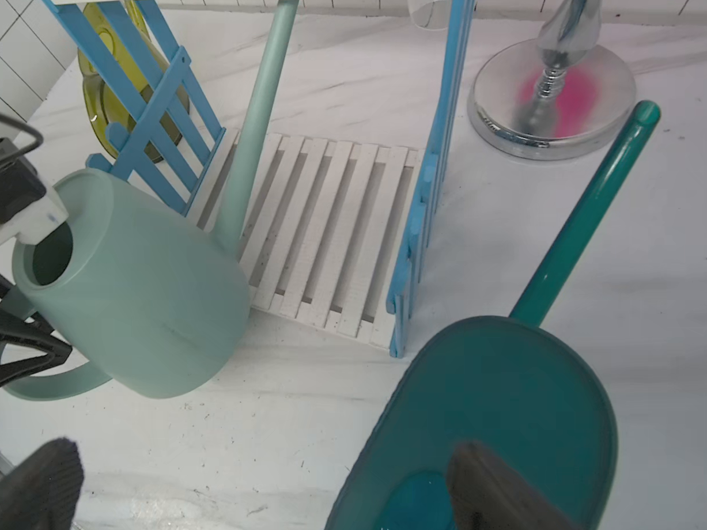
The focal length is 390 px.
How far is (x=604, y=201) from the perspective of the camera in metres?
0.272

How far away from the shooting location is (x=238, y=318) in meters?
0.319

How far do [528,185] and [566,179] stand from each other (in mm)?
33

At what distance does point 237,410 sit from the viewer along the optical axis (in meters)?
0.382

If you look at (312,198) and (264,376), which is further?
(312,198)

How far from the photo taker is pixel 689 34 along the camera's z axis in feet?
1.617

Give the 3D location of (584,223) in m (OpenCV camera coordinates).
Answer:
(0.138, -0.026, 0.278)

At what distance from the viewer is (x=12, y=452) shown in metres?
0.380

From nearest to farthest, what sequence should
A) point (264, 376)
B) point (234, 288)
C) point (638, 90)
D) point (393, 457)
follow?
1. point (393, 457)
2. point (234, 288)
3. point (264, 376)
4. point (638, 90)

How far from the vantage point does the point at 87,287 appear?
0.210 m

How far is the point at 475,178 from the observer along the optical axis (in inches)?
17.94

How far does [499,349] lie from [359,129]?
1.183ft

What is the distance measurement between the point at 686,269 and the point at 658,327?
2.23 inches

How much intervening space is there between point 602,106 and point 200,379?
0.459m

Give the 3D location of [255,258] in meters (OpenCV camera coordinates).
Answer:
(-0.116, -0.007, 0.437)

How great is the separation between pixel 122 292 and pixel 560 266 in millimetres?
287

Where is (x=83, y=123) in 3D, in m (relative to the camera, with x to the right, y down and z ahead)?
(-0.469, -0.230, 0.577)

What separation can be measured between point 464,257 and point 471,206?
5.7 centimetres

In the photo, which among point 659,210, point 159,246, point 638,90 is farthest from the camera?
point 638,90

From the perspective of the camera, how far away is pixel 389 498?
7.67 inches

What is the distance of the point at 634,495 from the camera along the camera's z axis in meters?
0.342

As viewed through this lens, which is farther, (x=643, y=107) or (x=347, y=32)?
(x=347, y=32)
